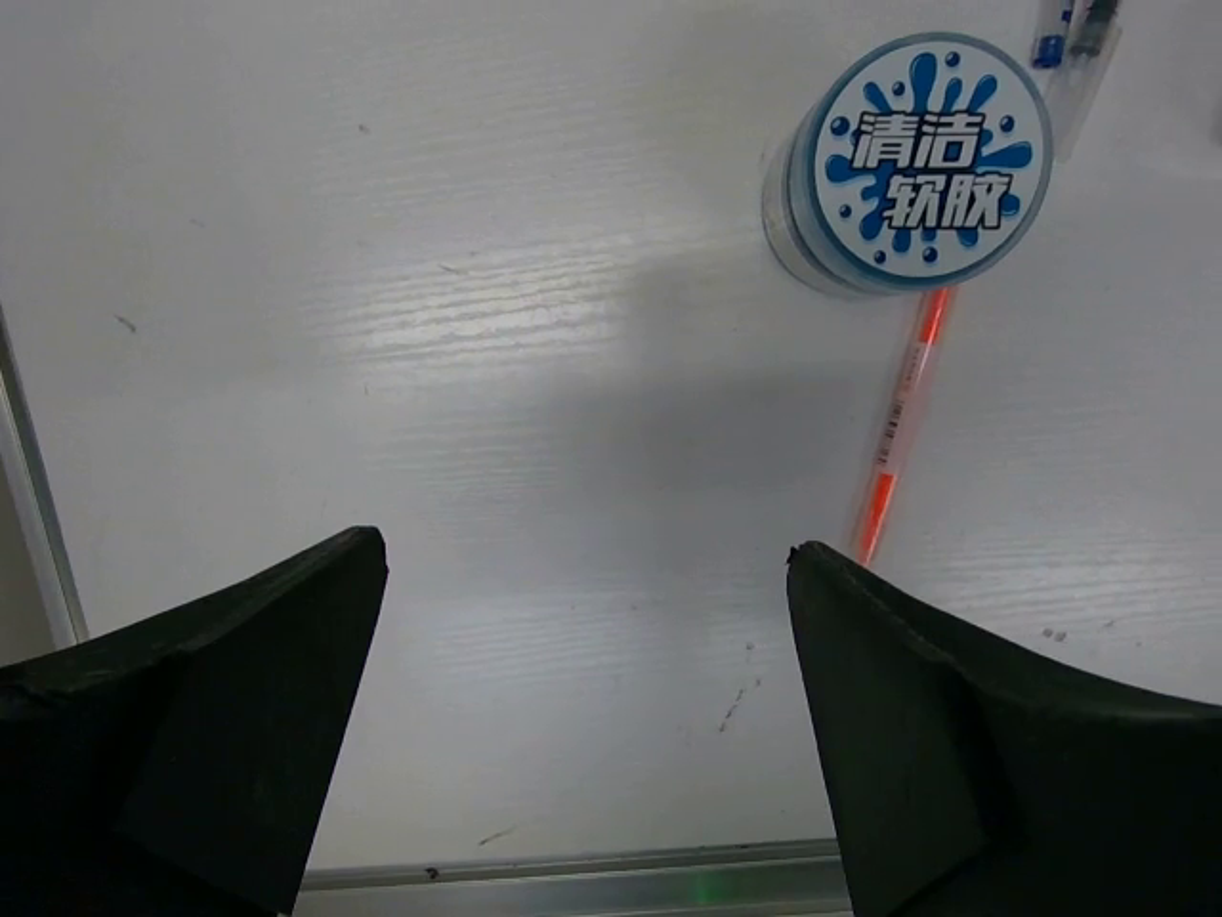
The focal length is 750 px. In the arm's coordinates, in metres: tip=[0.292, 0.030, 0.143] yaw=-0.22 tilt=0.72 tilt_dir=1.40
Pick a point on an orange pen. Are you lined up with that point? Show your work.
Orange pen: pixel (871, 507)
Where the gripper would land, going straight down: (611, 451)
Error right in the picture ≈ 0.098 m
Error up in the picture ≈ -0.019 m
Picture right, in the arm's axes = (cos(yaw), sin(yaw)) = (cos(-0.22), sin(-0.22)) = (0.976, -0.218)
Picture up, in the arm's axes = (-sin(yaw), cos(yaw)) = (0.218, 0.976)
Move = error right × picture right + error up × picture up = 0.098 × (0.976, -0.218) + (-0.019) × (0.218, 0.976) = (0.092, -0.040) m
New position = tip + move = (0.292, 0.030) + (0.092, -0.040) = (0.384, -0.010) m
Length of the move = √(0.092² + (-0.040)²) = 0.100 m
Lined up (within 0.02 m)? 0.100 ≥ 0.02, so no
